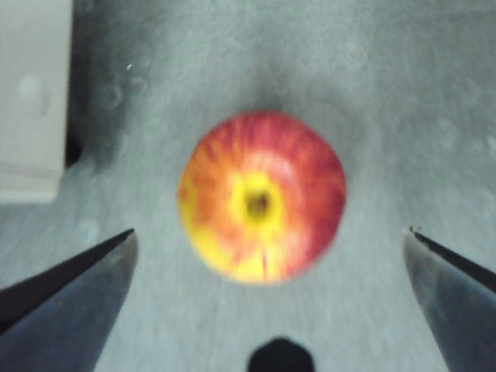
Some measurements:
If the end effector should aim straight at the oven located at (29, 81), what in-plane move is needed, in m? A rough figure will do.

0.11 metres to the left, 0.04 metres up.

What's the distance between the gripper's fingertips and the apple located at (262, 196), in m? A rough figure will do.

Roughly 0.03 metres.

How much more must the gripper move forward for its fingers to be level with the oven located at (29, 81), in m? A rough figure will do.

Roughly 0.06 metres.

